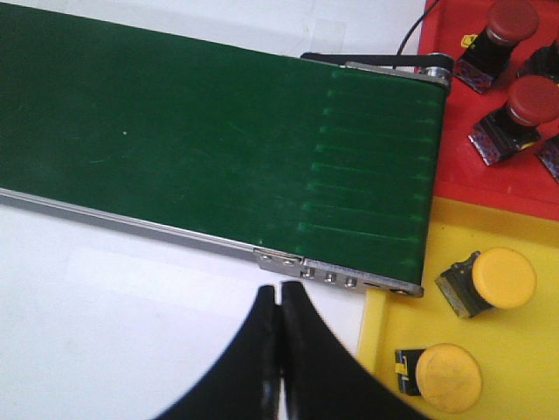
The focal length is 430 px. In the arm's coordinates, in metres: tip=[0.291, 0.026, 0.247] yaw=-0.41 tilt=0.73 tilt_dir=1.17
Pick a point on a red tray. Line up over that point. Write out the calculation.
Red tray: at (519, 185)
Spot straight below the gripper: (290, 348)
Gap right in the image ~ 0.195 m
Gap up in the image ~ 0.127 m
Image right, in the arm's axes = (cos(yaw), sin(yaw)) = (cos(-0.41), sin(-0.41)) = (0.917, -0.399)
Image up, in the arm's axes = (-sin(yaw), cos(yaw)) = (0.399, 0.917)
Move = gap right * image right + gap up * image up = 0.195 * (0.917, -0.399) + 0.127 * (0.399, 0.917) = (0.229, 0.039) m
New position = tip + move = (0.291, 0.026) + (0.229, 0.039) = (0.520, 0.065) m
Length of the move = sqrt(0.229**2 + 0.039**2) = 0.232 m
Lined up to begin with (within 0.02 m)? 0.232 >= 0.02, so no
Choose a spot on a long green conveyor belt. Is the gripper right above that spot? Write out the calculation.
Long green conveyor belt: at (301, 159)
Spot straight below the gripper: (290, 348)
Gap right in the image ~ 0.012 m
Gap up in the image ~ 0.125 m
Image right, in the arm's axes = (cos(yaw), sin(yaw)) = (cos(-0.41), sin(-0.41)) = (0.917, -0.399)
Image up, in the arm's axes = (-sin(yaw), cos(yaw)) = (0.399, 0.917)
Move = gap right * image right + gap up * image up = 0.012 * (0.917, -0.399) + 0.125 * (0.399, 0.917) = (0.061, 0.110) m
New position = tip + move = (0.291, 0.026) + (0.061, 0.110) = (0.352, 0.136) m
Length of the move = sqrt(0.061**2 + 0.110**2) = 0.126 m
Lined up (within 0.02 m)? 0.126 >= 0.02, so no
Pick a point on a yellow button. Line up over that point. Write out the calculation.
Yellow button: at (503, 276)
Spot straight below the gripper: (290, 348)
Gap right in the image ~ 0.133 m
Gap up in the image ~ 0.039 m
Image right, in the arm's axes = (cos(yaw), sin(yaw)) = (cos(-0.41), sin(-0.41)) = (0.917, -0.399)
Image up, in the arm's axes = (-sin(yaw), cos(yaw)) = (0.399, 0.917)
Move = gap right * image right + gap up * image up = 0.133 * (0.917, -0.399) + 0.039 * (0.399, 0.917) = (0.138, -0.017) m
New position = tip + move = (0.291, 0.026) + (0.138, -0.017) = (0.429, 0.009) m
Length of the move = sqrt(0.138**2 + (-0.017)**2) = 0.139 m
Lined up to begin with (within 0.02 m)? 0.139 >= 0.02, so no
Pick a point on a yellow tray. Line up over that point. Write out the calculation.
Yellow tray: at (513, 343)
Spot straight below the gripper: (290, 348)
Gap right in the image ~ 0.168 m
Gap up in the image ~ 0.003 m
Image right, in the arm's axes = (cos(yaw), sin(yaw)) = (cos(-0.41), sin(-0.41)) = (0.917, -0.399)
Image up, in the arm's axes = (-sin(yaw), cos(yaw)) = (0.399, 0.917)
Move = gap right * image right + gap up * image up = 0.168 * (0.917, -0.399) + 0.003 * (0.399, 0.917) = (0.155, -0.064) m
New position = tip + move = (0.291, 0.026) + (0.155, -0.064) = (0.446, -0.038) m
Length of the move = sqrt(0.155**2 + (-0.064)**2) = 0.168 m
Lined up to begin with (within 0.02 m)? 0.168 >= 0.02, so no
